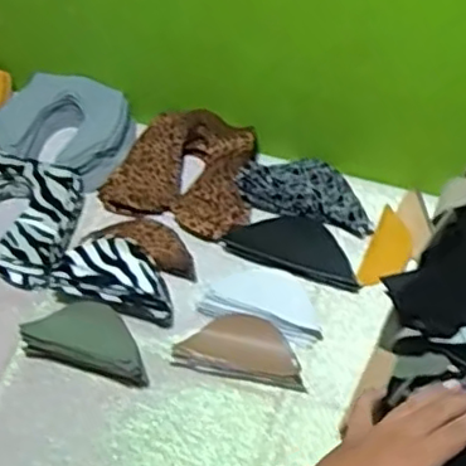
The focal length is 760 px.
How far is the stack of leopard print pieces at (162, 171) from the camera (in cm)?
83.9
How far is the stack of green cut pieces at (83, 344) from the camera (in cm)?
71.1
